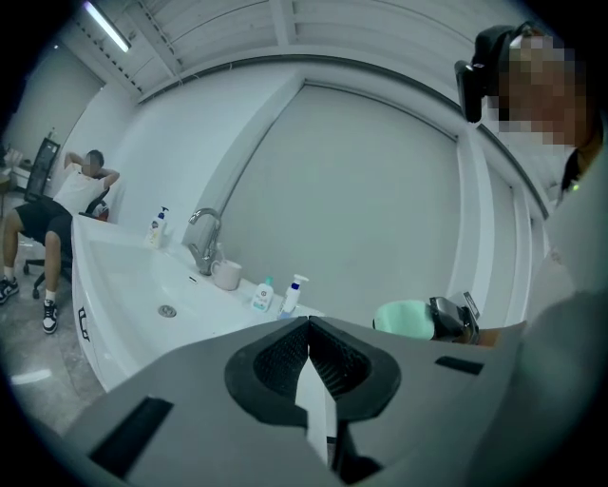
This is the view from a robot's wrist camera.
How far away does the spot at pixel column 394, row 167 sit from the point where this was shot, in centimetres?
Around 78.8 centimetres.
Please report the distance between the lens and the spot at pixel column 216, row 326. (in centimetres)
It's about 39.8 centimetres away.
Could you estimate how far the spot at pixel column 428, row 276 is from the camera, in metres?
Depth: 0.694 metres.
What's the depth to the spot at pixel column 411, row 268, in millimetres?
Looks like 708 millimetres.
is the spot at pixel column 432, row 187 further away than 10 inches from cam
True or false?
True.
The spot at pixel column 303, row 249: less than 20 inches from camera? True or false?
False.
